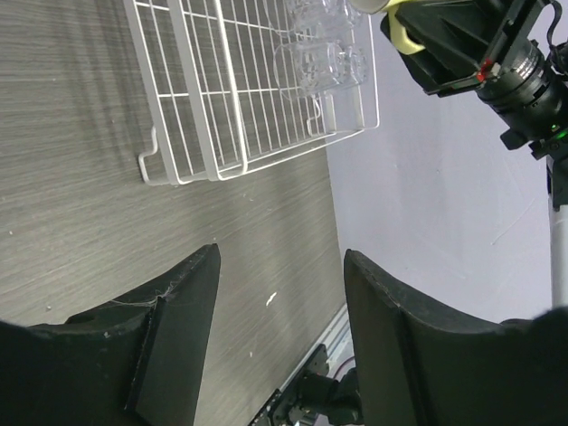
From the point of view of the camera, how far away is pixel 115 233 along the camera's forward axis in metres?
0.352

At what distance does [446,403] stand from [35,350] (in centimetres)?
6.4

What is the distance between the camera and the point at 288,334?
0.623 metres

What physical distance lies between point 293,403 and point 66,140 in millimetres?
541

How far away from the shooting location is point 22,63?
0.285 meters

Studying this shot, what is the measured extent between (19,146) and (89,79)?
0.301 feet

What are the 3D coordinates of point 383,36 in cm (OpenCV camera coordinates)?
(19.2, -34.2, 67.9)

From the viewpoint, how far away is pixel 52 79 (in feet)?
0.995

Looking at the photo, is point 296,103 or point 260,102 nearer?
point 260,102

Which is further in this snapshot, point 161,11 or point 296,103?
point 296,103

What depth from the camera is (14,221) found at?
0.915 ft

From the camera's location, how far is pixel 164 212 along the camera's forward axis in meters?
0.401

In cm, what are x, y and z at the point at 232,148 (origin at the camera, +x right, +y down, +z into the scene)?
(-7.3, -9.1, 50.4)

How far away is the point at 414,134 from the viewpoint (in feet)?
2.326

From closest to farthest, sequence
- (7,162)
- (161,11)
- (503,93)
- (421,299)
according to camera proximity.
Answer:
(421,299)
(7,162)
(503,93)
(161,11)

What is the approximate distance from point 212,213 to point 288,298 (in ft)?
0.783

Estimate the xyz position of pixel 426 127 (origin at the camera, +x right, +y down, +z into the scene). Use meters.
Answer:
(0.282, -0.168, 0.695)

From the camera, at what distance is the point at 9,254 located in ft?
0.907

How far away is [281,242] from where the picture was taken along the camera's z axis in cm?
60.6

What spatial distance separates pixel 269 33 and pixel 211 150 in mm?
355

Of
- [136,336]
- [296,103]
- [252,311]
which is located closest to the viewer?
[136,336]

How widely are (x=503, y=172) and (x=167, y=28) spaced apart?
619mm

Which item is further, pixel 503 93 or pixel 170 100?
pixel 170 100
